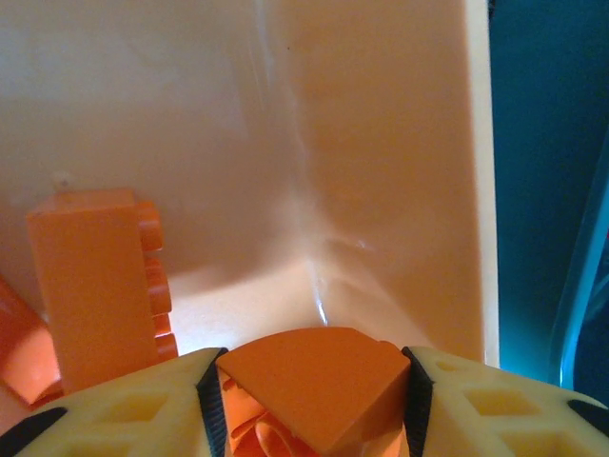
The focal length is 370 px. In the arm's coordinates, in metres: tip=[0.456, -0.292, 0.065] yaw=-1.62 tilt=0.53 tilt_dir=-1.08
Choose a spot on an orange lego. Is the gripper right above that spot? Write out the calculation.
Orange lego: pixel (105, 292)
Going straight down, the gripper lands at: (314, 364)
Error right in the image ≈ -0.044 m
Error up in the image ≈ 0.025 m
Image right, in the arm's axes = (cos(yaw), sin(yaw)) = (cos(-1.62), sin(-1.62)) = (-0.049, -0.999)
Image up, in the arm's axes = (-sin(yaw), cos(yaw)) = (0.999, -0.049)
Move = error right × image right + error up × image up = -0.044 × (-0.049, -0.999) + 0.025 × (0.999, -0.049) = (0.027, 0.043) m
Goal = tip + move = (0.456, -0.292) + (0.027, 0.043) = (0.483, -0.249) m
Length of the move = √(0.027² + 0.043²) = 0.051 m
Lined up (within 0.02 m)? 0.051 ≥ 0.02, so no
